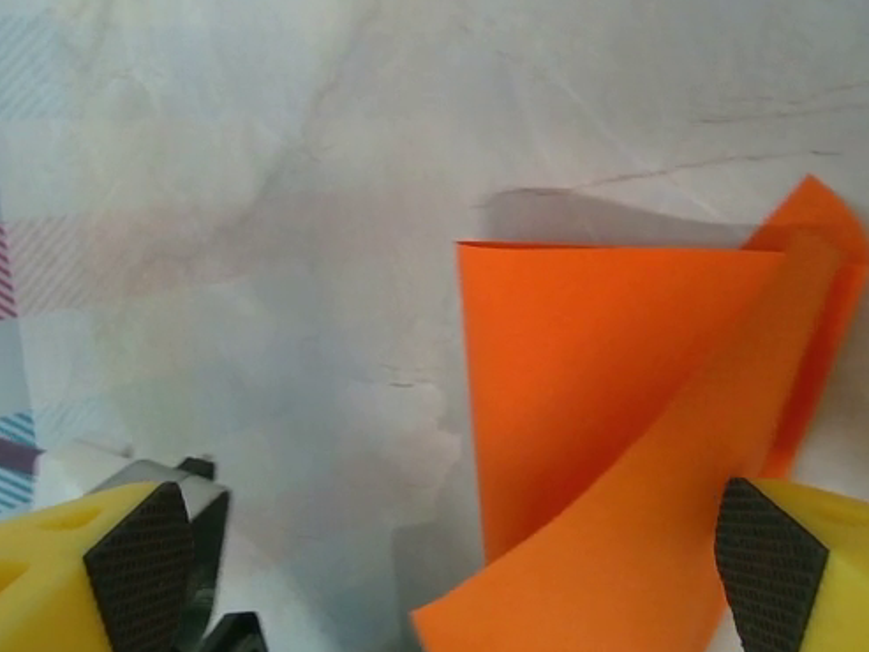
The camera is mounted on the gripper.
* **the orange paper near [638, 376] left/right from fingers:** right: 0.034 m
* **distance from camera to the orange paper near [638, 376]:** 0.125 m
